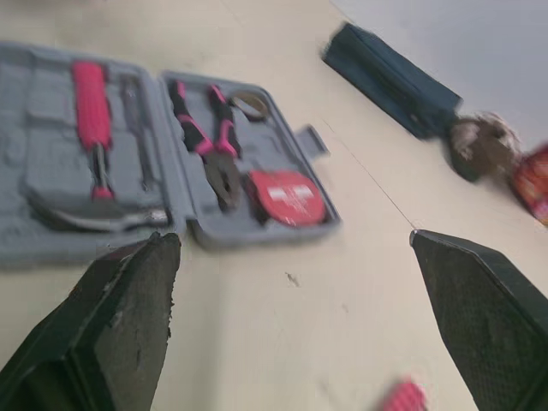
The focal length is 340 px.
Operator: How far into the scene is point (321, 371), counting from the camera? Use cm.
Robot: approx. 20.9 cm
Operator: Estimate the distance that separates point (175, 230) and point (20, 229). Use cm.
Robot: approx. 8.2 cm
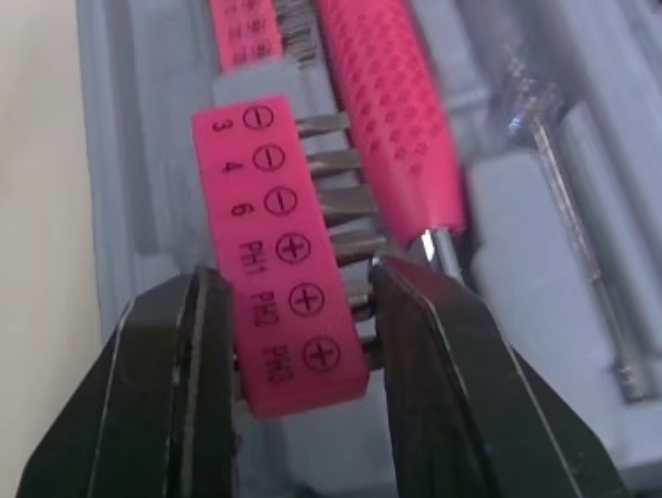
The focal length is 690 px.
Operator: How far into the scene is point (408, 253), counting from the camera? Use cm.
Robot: approx. 15.4 cm
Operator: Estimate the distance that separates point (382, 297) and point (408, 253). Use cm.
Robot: approx. 6.0 cm
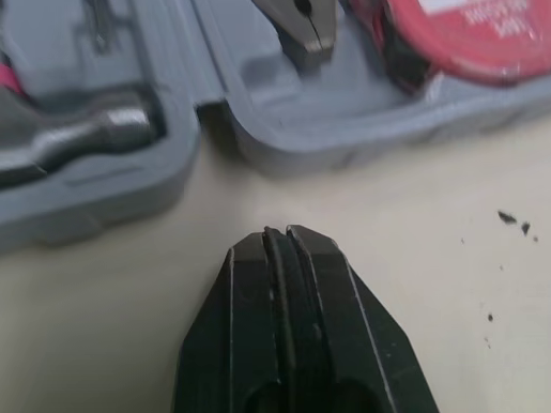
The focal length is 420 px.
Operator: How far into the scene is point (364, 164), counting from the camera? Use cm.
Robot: approx. 12.0 cm
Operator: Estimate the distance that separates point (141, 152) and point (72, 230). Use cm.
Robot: approx. 2.5 cm
